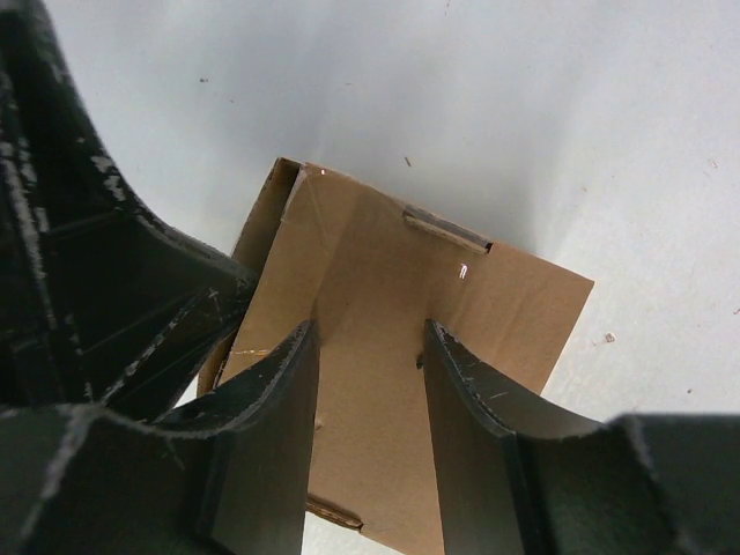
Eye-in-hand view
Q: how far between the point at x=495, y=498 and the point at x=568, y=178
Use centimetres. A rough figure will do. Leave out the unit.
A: 16
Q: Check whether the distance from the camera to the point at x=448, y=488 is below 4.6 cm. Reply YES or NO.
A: NO
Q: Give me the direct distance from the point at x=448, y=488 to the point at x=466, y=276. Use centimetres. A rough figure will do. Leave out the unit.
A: 6
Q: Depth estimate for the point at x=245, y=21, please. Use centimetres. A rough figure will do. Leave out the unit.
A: 19
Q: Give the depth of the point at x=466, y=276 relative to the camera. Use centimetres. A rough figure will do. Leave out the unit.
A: 14
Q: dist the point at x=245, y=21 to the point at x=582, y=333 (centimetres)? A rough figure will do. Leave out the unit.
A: 20
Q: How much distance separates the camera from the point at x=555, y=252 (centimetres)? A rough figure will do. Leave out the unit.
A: 19
